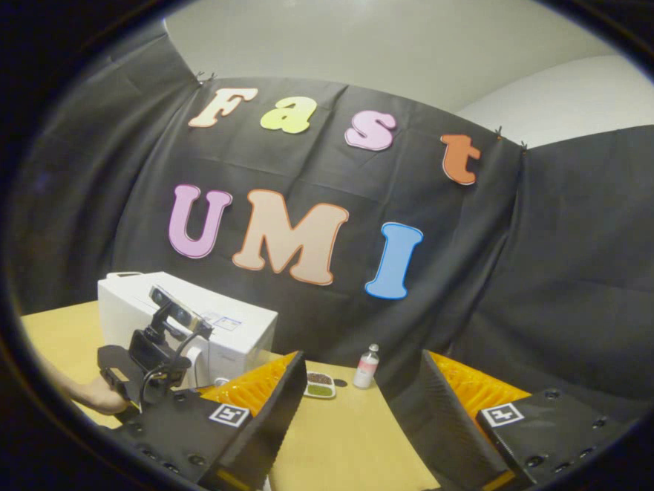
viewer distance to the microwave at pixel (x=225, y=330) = 435 mm.
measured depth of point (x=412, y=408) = 779 mm.
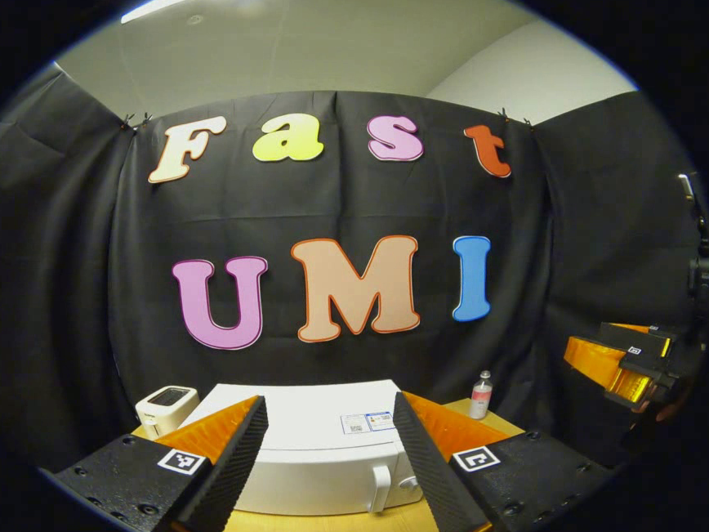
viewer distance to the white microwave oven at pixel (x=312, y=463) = 235 mm.
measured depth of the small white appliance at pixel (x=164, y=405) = 403 mm.
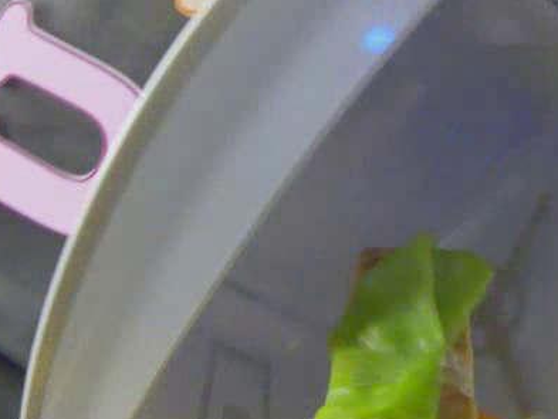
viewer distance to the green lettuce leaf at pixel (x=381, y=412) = 86 mm.
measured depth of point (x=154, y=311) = 96 mm.
